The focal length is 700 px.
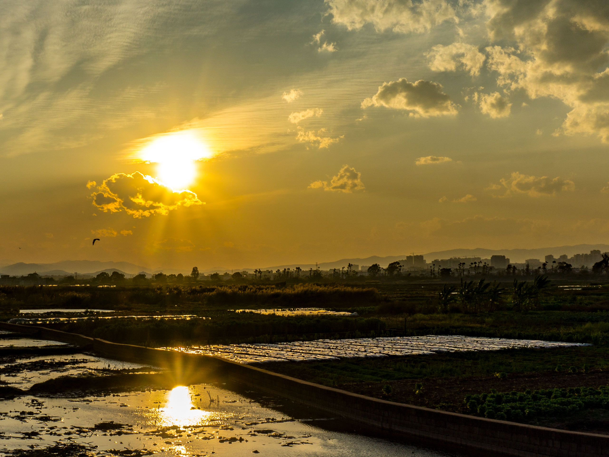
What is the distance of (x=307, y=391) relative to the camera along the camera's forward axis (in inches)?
1067

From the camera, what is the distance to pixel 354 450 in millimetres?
19543

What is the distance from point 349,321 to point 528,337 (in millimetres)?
14036

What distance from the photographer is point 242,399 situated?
89.8 feet

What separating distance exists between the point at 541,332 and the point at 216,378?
2679 cm

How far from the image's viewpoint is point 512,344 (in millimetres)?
44145

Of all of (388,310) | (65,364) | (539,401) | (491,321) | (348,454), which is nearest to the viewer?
(348,454)

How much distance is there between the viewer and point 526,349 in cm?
4099

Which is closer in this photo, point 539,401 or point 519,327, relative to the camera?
point 539,401

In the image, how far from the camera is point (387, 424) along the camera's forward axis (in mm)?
22582

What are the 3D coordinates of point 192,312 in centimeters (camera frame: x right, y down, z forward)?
(-1180, 882, 7110)

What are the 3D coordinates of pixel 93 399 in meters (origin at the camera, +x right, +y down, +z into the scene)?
(-8.38, 6.83, 26.31)

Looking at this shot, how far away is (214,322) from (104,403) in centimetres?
2758

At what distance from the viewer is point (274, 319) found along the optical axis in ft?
191

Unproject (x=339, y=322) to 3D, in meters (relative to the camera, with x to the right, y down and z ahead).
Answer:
(2.39, 7.52, 56.05)

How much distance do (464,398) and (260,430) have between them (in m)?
7.25

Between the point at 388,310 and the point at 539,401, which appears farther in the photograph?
the point at 388,310

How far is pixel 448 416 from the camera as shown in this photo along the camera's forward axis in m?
21.1

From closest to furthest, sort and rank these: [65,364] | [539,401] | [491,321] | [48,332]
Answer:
[539,401], [65,364], [48,332], [491,321]

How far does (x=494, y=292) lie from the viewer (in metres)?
73.6

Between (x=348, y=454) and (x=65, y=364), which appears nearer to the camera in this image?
(x=348, y=454)

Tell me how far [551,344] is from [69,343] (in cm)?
3024

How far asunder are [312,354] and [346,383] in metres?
9.98
